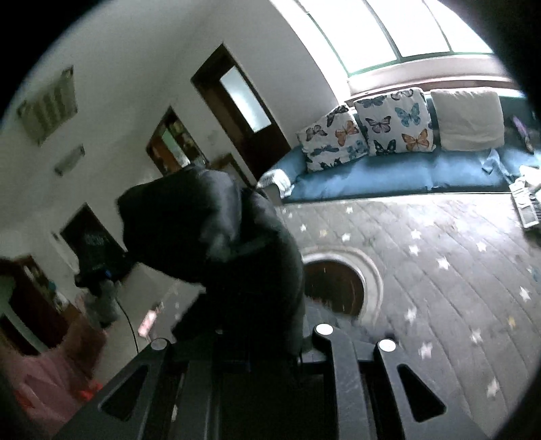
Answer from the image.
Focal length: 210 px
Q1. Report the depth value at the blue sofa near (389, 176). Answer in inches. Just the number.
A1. 40.9

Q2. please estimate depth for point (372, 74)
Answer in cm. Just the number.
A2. 133.1

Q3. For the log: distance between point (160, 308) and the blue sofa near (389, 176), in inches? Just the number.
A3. 50.9

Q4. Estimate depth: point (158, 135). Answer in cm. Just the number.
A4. 289.7

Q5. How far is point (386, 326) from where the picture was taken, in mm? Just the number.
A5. 246

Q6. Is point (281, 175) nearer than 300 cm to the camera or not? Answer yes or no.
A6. yes

